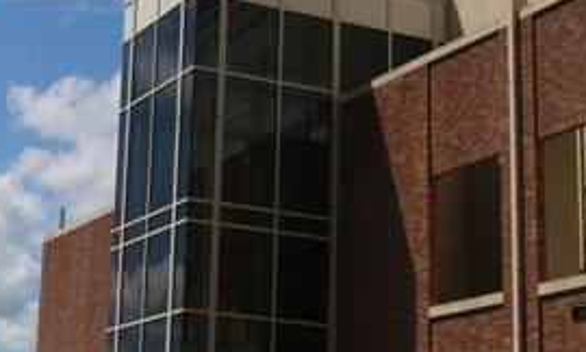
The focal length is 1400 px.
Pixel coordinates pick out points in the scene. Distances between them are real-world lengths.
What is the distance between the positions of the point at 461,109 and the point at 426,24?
554cm

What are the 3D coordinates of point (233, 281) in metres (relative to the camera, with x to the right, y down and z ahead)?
(-1.27, 2.24, 29.91)

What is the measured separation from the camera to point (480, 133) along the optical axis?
27.5 meters

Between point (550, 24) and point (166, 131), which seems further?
point (166, 131)

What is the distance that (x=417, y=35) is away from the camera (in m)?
33.0

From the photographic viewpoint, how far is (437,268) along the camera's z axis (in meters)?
28.5

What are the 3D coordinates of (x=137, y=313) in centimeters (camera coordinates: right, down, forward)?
(-347, 309, 3133)

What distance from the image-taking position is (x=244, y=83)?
30.9 metres

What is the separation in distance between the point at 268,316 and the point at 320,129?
445cm

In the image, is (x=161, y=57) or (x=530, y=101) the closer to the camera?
(x=530, y=101)

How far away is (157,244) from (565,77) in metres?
10.1

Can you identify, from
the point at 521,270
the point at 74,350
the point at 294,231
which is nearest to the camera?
the point at 521,270

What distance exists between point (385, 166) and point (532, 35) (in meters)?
5.01

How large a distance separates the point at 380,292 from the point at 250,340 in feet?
9.61

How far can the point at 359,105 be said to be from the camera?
3135 centimetres

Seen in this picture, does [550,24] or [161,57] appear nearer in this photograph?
[550,24]

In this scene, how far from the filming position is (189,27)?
30.8m

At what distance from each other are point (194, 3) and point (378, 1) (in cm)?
456

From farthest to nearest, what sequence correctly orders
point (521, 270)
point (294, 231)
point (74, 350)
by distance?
point (74, 350)
point (294, 231)
point (521, 270)

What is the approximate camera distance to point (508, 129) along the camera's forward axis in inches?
1045

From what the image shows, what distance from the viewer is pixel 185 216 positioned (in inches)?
1171

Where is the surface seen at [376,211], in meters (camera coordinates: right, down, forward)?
(1.76, 0.76, 30.11)

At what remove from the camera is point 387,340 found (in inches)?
1146
